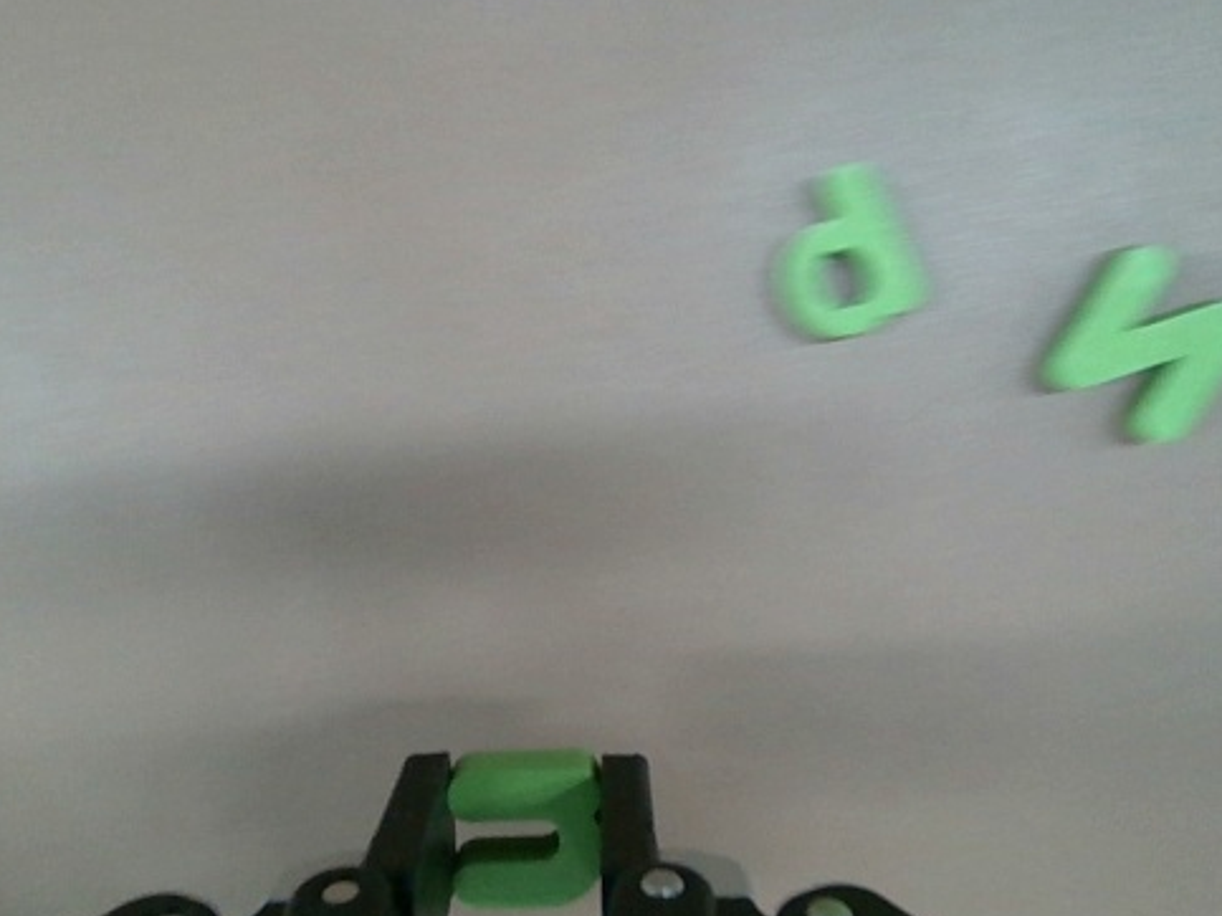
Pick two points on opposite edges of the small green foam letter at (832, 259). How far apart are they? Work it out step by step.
True span ≈ 2.8 cm
Edge pixels: (776, 287), (901, 226)
Span in the image = √((901 − 776)² + (287 − 226)²) = 139 px
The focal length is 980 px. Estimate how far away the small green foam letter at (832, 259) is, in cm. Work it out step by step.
Depth = focal length × true span / span in the image = 980 × 2.8 / 139 = 19.7 cm
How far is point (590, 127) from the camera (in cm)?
20.3
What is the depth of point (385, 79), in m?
0.20
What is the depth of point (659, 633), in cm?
21.2
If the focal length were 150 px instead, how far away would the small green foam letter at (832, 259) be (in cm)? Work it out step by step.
Depth = focal length × true span / span in the image = 150 × 2.8 / 139 = 3.0 cm
